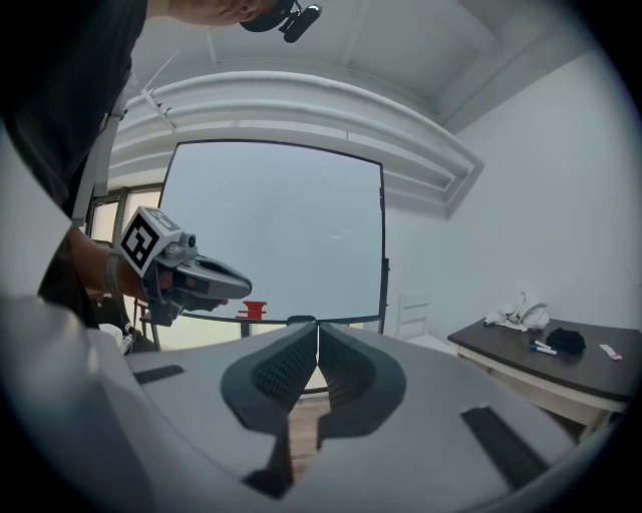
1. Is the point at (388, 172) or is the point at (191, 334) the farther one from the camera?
The point at (388, 172), it's more distant.
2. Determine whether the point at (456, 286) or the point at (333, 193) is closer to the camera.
the point at (333, 193)
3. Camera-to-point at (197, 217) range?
Depth: 23.0 in.
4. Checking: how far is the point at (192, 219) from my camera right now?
About 22.8 in from the camera.
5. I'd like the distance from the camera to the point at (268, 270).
I'd estimate 26.0 in.
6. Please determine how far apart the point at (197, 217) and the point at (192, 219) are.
About 1.1 in, straight-line.
